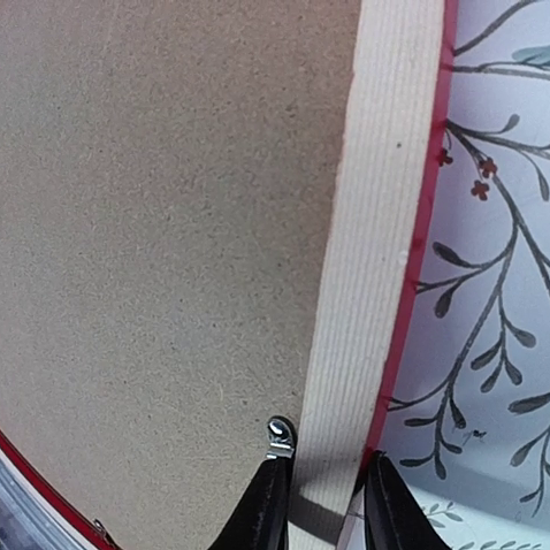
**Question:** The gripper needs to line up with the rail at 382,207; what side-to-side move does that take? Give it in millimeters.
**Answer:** 10 millimeters right to line up with the rail at 382,207.

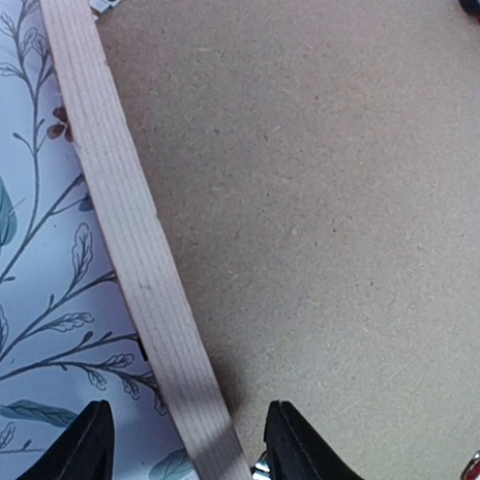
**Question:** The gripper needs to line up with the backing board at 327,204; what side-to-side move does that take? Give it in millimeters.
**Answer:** 51 millimeters right to line up with the backing board at 327,204.

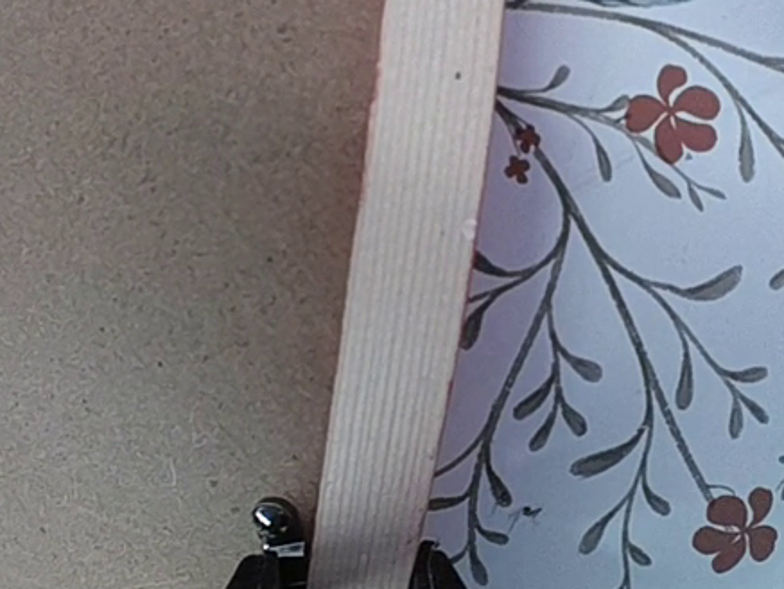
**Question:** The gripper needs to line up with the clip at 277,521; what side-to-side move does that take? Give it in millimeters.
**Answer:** 12 millimeters left to line up with the clip at 277,521.

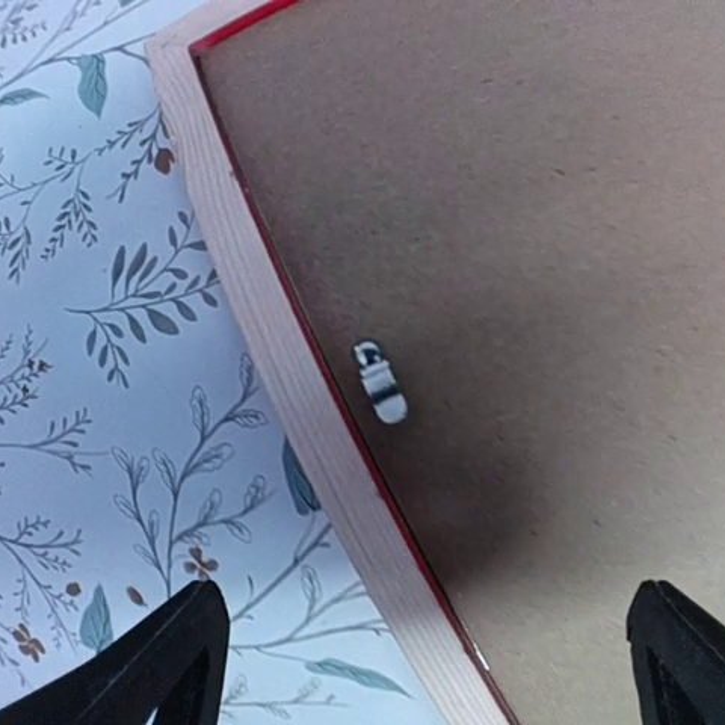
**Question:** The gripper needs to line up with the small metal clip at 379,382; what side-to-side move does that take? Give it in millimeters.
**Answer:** 13 millimeters left to line up with the small metal clip at 379,382.

